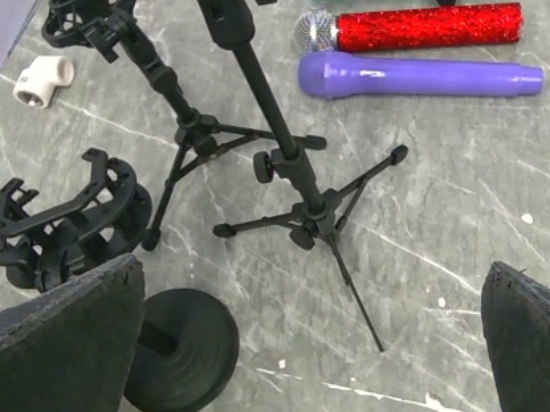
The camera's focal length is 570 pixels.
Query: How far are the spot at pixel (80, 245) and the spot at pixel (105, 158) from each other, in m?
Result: 0.063
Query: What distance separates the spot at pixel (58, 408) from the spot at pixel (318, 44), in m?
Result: 0.524
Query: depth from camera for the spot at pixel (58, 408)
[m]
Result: 0.107
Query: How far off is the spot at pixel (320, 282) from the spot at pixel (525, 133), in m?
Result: 0.238
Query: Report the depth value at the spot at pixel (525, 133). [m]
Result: 0.515
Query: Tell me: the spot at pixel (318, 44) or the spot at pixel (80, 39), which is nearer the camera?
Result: spot at pixel (80, 39)
